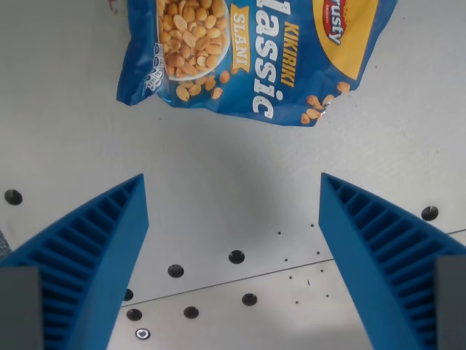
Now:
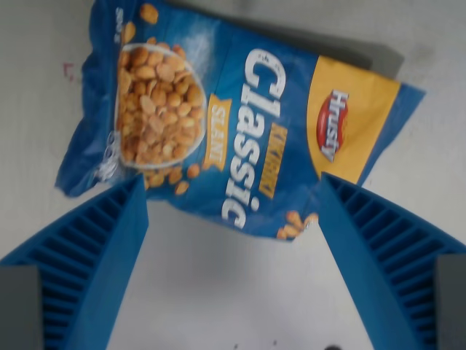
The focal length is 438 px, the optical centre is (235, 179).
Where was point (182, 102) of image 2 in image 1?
[208, 15]
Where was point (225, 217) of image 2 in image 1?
[256, 111]
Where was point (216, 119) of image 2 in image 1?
[238, 26]
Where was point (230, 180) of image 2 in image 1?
[256, 79]
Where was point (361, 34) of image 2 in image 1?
out of view
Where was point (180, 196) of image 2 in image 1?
[216, 100]
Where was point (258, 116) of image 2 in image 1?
[273, 17]
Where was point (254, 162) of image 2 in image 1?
[274, 59]
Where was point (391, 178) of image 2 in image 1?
[393, 60]
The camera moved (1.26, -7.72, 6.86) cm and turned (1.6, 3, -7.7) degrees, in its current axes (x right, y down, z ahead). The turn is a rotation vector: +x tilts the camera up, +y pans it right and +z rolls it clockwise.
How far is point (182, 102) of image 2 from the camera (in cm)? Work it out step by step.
Same point in image 1: (208, 15)
Lens distortion: small
Without the rotation = (208, 15) rotated by (-1.6, -3, 7.7) degrees = (207, 25)
Disparity in y = 25 − 102 = -77 px
Pixels from centre = 25 − 179 = -154 px
Depth = (focal length × move down − pixels from centre × move ahead) / disparity = (438 × (-7.72) − (-154) × 6.86) / (-77) = (-3381.36 − (-1056.44)) / (-77) = -2324.92 / (-77) = 30.2 cm
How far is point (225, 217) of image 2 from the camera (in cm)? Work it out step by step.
Same point in image 1: (256, 111)
Lens distortion: small
Without the rotation = (256, 111) rotated by (-1.6, -3, 7.7) degrees = (241, 125)
Disparity in y = 125 − 217 = -92 px
Pixels from centre = 125 − 179 = -54 px
Depth = (focal length × move down − pixels from centre × move ahead) / disparity = (438 × (-7.72) − (-54) × 6.86) / (-92) = (-3381.36 − (-370.44)) / (-92) = -3010.92 / (-92) = 32.7 cm
